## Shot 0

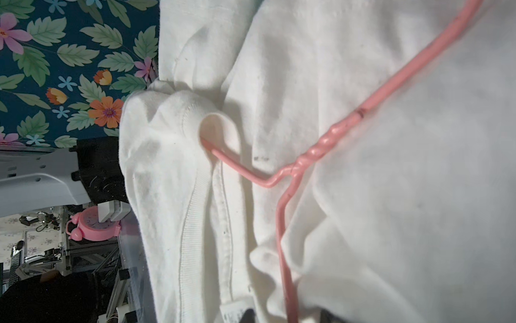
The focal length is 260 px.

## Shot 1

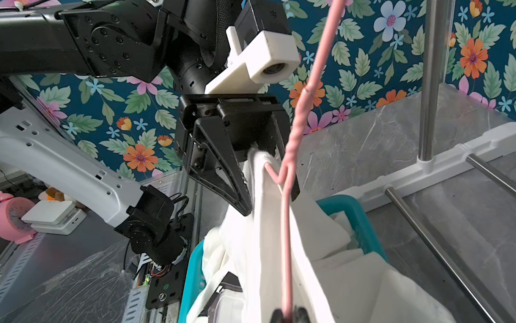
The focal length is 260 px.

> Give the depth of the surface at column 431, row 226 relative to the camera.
Approx. 15.6 in.
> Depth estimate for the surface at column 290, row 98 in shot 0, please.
Approx. 4.3 in.
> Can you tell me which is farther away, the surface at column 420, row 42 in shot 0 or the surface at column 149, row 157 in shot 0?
The surface at column 149, row 157 in shot 0.
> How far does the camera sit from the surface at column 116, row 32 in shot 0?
Approx. 23.9 in.
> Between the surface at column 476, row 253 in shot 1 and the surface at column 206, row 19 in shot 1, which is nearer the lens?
The surface at column 206, row 19 in shot 1.
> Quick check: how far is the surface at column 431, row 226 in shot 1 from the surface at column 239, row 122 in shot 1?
Approx. 14.6 in.
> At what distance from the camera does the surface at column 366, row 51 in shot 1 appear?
Approx. 27.2 in.
